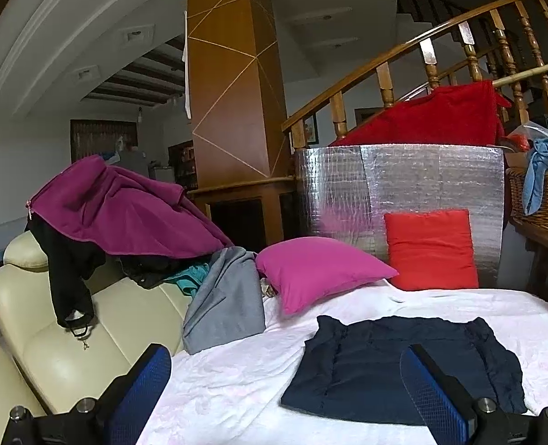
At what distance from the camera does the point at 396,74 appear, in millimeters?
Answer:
3586 mm or so.
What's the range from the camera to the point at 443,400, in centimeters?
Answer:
It's about 6.2 cm away.
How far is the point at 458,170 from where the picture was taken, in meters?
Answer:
Depth: 1.027 m.
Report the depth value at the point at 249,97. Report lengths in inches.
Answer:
Maybe 44.2 in.
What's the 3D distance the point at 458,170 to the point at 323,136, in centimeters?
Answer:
About 322.6 cm apart.
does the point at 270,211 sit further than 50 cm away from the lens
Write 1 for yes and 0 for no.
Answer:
1
